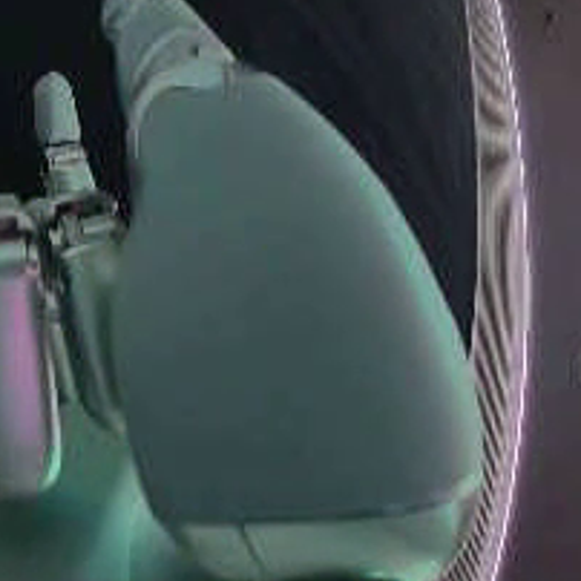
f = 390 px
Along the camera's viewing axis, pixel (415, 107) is 1.38 m out.
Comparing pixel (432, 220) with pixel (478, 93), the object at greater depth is pixel (478, 93).
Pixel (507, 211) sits 1.61 m from the camera.
